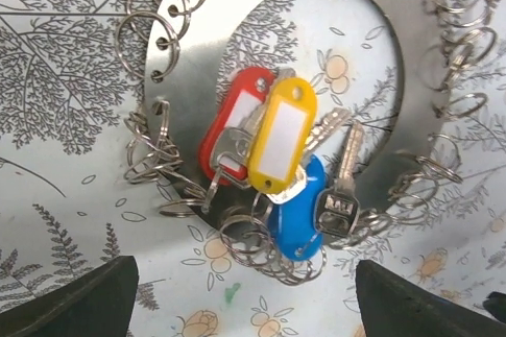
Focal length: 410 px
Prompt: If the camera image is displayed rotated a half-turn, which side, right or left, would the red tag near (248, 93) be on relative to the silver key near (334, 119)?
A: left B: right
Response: B

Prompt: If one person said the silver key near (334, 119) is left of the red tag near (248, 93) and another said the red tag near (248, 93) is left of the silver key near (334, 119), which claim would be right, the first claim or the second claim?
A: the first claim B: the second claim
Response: B

